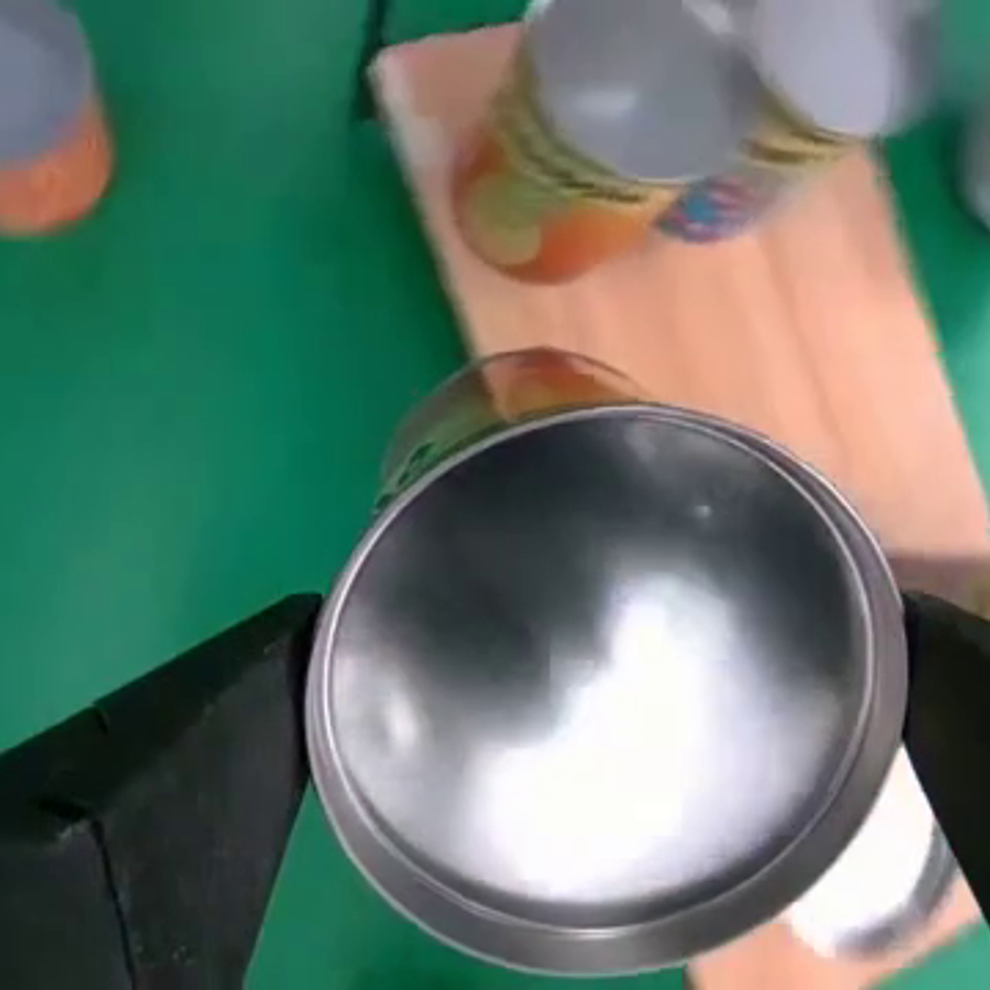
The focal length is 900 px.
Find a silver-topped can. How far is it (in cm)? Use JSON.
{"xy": [606, 686], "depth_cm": 10.4}
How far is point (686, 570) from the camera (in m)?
0.103
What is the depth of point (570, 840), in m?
0.104
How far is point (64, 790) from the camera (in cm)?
6.3
